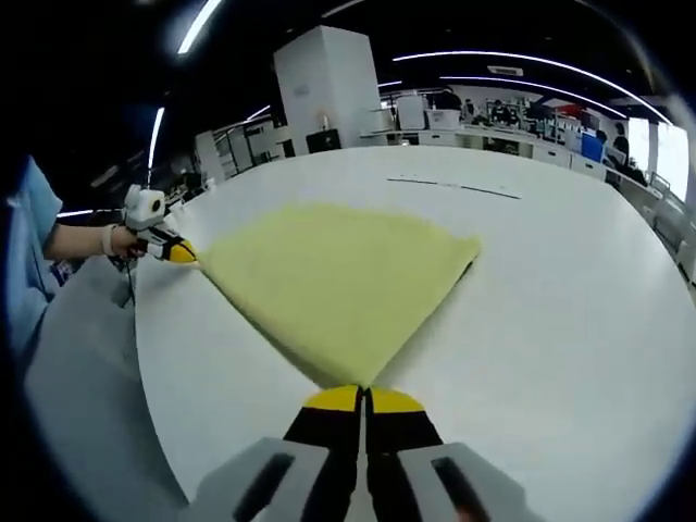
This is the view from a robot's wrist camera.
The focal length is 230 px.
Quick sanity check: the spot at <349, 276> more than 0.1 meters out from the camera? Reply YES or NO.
YES
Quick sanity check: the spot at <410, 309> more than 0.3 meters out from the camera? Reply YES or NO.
NO
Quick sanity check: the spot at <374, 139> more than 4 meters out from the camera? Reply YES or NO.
NO
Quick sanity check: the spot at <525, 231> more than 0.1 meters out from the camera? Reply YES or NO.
YES
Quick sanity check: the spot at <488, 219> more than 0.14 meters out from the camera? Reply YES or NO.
YES
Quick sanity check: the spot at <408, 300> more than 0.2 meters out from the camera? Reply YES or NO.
NO
